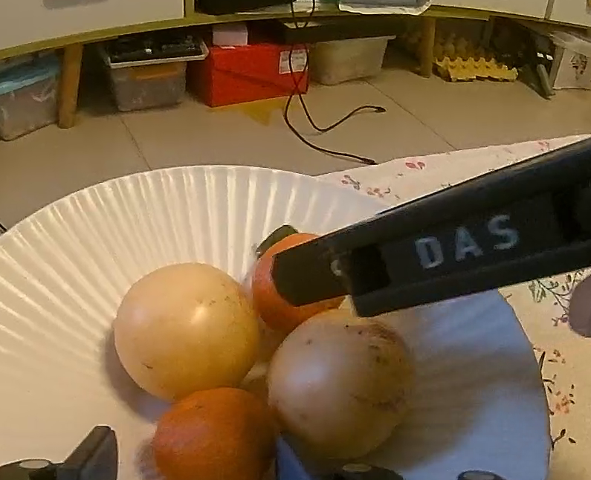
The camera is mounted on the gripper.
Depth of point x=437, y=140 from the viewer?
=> Approximately 108.6 cm.
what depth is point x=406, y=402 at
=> Somewhere near 16.5 cm.
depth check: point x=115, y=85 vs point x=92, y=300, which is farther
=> Probably point x=115, y=85.
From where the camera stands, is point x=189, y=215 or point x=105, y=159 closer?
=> point x=189, y=215
